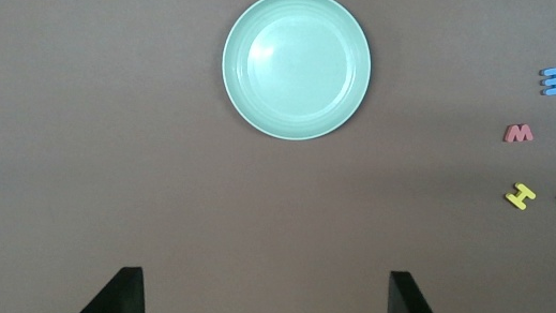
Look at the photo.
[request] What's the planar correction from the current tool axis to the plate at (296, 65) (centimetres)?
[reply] 1.3 centimetres right / 12.0 centimetres up
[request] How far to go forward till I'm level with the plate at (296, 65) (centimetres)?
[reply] 42.8 centimetres
